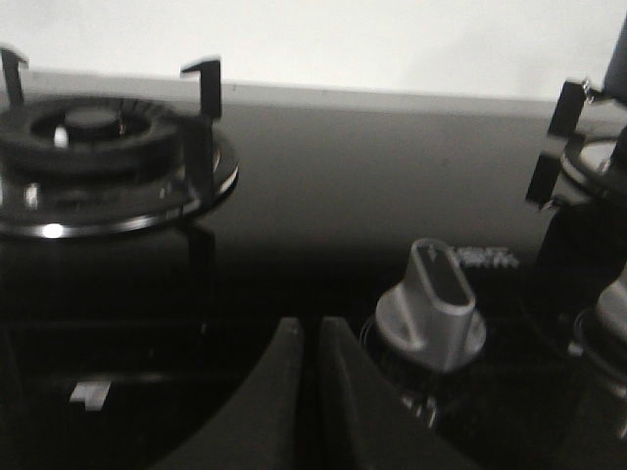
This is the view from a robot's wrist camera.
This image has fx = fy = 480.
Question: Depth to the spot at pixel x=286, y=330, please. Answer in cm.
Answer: 10.3 centimeters

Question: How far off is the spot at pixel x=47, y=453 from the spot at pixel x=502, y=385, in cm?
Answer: 16.1 centimeters

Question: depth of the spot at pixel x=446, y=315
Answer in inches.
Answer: 6.6 inches

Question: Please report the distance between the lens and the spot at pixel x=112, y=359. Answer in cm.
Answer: 18.7 centimeters

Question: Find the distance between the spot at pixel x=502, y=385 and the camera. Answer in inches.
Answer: 7.5 inches

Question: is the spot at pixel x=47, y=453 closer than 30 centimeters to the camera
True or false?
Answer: true

